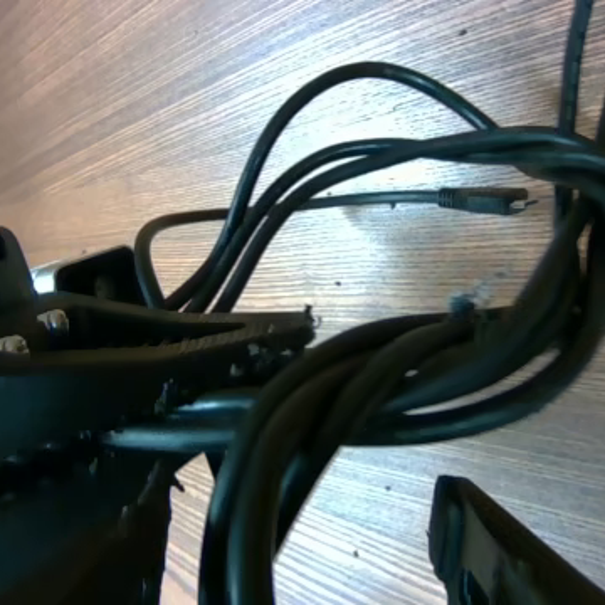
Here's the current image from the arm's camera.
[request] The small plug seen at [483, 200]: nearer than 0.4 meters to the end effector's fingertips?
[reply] Yep
